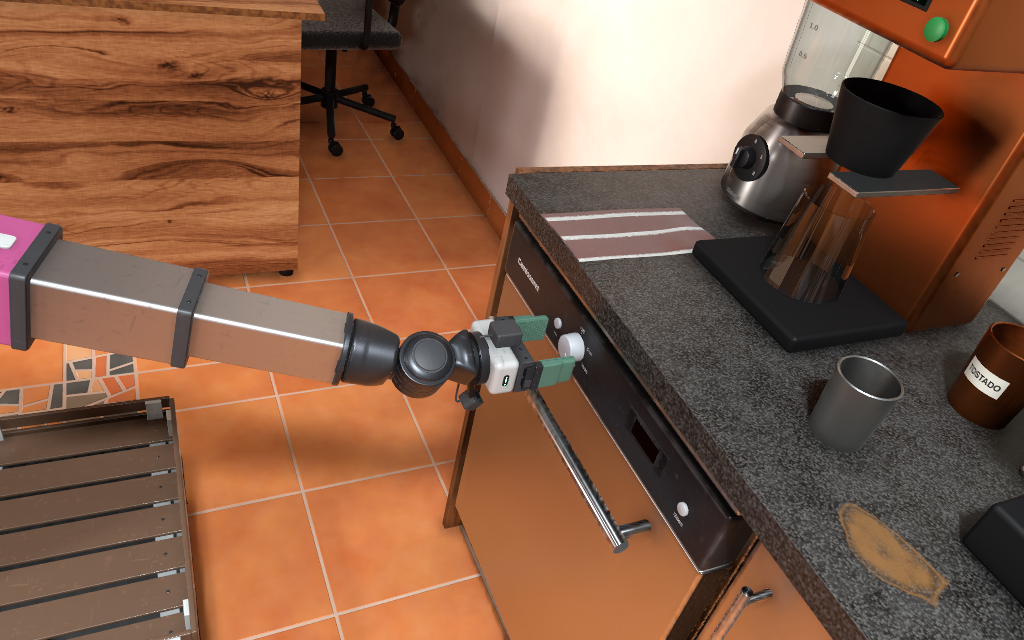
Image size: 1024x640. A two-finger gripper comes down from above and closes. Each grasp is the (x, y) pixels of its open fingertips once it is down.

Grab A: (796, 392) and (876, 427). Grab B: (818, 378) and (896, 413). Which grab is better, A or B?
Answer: B

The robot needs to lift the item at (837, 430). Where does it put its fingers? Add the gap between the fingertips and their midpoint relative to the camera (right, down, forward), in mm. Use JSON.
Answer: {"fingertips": [[816, 375], [898, 421]], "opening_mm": 89, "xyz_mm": [358, 81, 784]}

